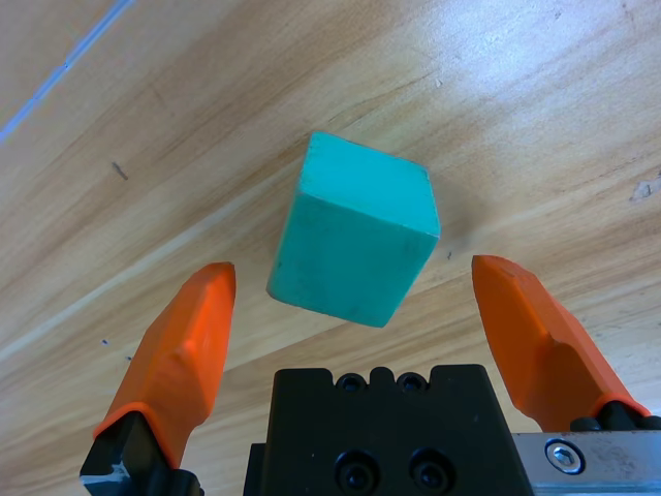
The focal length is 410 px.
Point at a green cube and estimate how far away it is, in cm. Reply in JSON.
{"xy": [354, 244], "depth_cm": 11.0}
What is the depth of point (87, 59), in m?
0.125
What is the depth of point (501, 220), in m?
0.149
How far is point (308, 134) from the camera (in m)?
0.134
